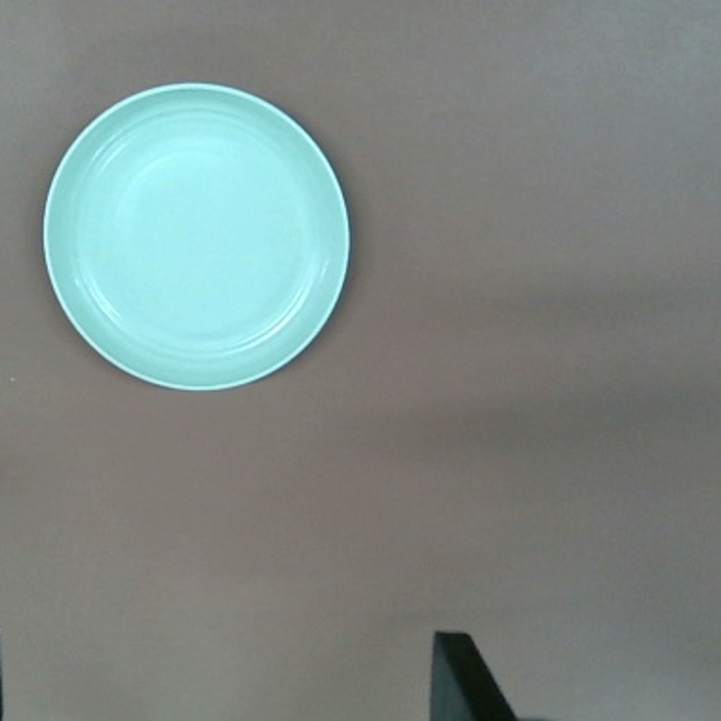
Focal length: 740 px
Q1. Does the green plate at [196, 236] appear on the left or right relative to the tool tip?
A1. For the green plate at [196, 236], it's left.

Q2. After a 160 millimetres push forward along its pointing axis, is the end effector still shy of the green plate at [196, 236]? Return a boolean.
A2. true

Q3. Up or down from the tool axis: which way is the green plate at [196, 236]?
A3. Go up.

